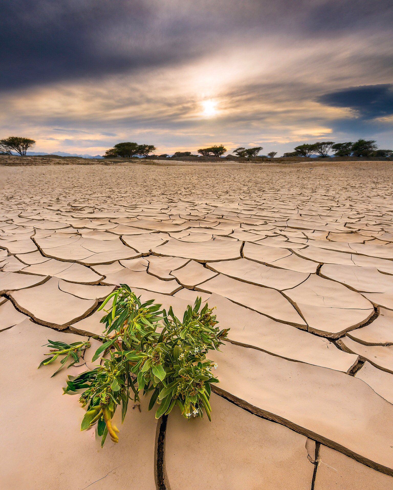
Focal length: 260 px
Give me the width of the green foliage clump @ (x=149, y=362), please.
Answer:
about 30cm
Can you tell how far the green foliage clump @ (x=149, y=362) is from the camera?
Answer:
about 49cm
